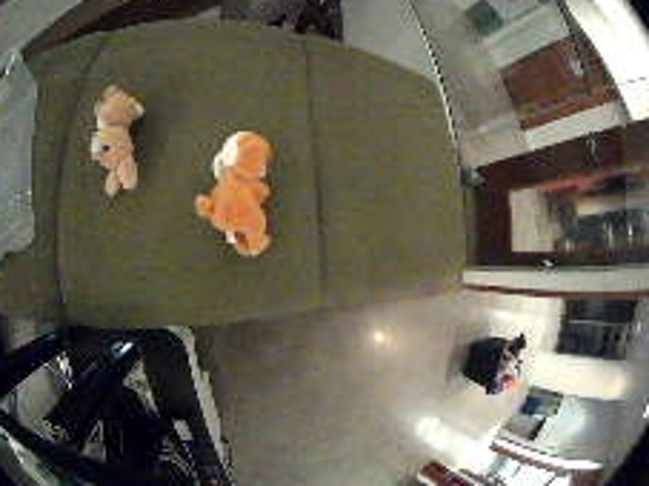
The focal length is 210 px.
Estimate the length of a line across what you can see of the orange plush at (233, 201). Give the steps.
Actual span ≈ 17.3 cm
Opposite edges: (233, 135), (233, 244)
Span in pixels = 244 - 135 = 109 px
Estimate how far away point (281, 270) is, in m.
0.415
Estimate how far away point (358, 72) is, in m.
0.531
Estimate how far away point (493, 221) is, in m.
1.299
